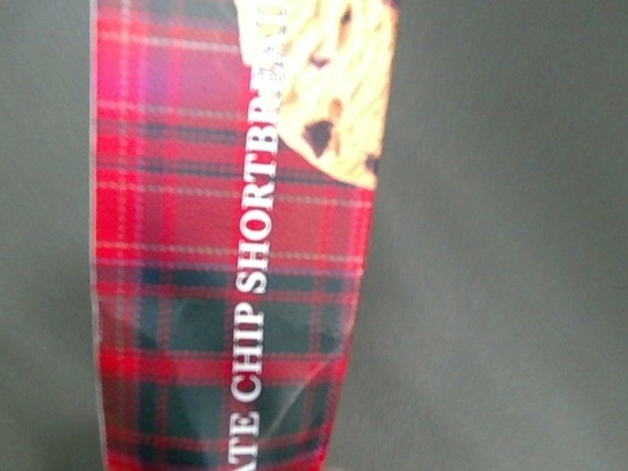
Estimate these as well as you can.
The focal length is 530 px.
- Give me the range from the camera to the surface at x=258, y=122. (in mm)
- 76 millimetres
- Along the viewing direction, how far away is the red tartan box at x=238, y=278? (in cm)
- 7.9 centimetres
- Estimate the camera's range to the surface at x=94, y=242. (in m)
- 0.075 metres
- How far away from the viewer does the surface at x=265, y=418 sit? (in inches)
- 3.3 inches
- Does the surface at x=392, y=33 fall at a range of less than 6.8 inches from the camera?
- yep
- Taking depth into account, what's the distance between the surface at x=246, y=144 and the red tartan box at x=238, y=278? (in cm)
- 2.0 centimetres
